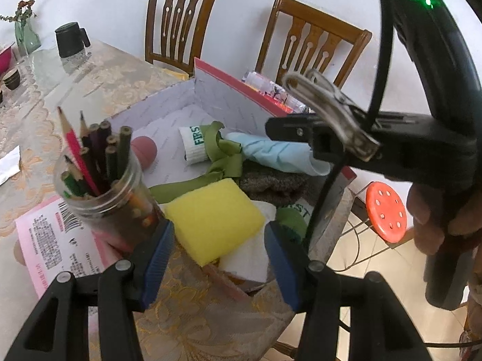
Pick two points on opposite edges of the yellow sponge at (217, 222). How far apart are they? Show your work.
True span ~ 5.8 cm
Opposite edges: (199, 188), (232, 250)
Span in the image = sqrt((232 - 199)**2 + (250 - 188)**2) = 70 px
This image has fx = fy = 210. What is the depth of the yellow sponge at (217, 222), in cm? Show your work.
Distance = focal length * true span / span in the image = 210 * 5.8 / 70 = 17.4 cm
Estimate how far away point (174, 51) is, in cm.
91.1
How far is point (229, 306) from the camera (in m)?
0.186
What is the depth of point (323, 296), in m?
0.057
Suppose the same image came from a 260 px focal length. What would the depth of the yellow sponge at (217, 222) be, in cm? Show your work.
Distance = focal length * true span / span in the image = 260 * 5.8 / 70 = 21.5 cm
